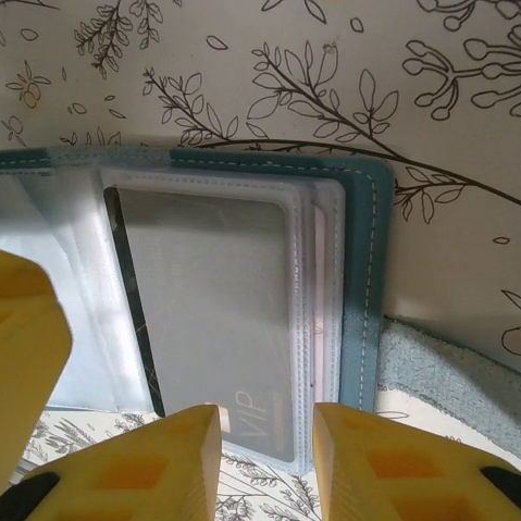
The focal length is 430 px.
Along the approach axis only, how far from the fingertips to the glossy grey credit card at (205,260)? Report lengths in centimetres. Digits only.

3.3

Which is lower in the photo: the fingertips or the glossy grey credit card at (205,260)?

the fingertips

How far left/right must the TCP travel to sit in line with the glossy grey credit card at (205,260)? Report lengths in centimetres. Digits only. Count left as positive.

1.6

